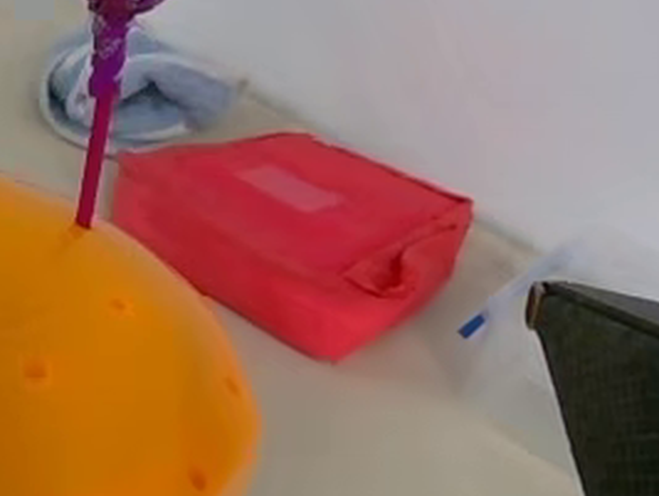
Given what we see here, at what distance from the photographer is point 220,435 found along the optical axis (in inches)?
7.26

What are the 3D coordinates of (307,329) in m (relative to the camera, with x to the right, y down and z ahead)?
(-0.014, 0.044, 0.545)

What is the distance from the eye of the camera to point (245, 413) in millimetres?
199

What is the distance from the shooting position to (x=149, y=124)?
2.326 ft

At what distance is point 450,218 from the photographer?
0.657 m

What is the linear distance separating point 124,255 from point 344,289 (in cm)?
34.6

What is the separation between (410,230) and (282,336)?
4.95 inches

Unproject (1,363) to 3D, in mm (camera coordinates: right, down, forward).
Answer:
(-57, 20, 162)

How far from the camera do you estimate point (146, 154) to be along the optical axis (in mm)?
649

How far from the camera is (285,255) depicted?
1.859 feet

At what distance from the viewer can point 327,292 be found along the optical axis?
1.791 feet

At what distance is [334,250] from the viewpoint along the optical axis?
589mm

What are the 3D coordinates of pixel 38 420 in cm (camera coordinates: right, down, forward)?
(-4.9, 2.9, 15.8)

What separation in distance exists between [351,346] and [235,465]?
1.185ft

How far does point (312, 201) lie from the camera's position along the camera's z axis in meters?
0.650
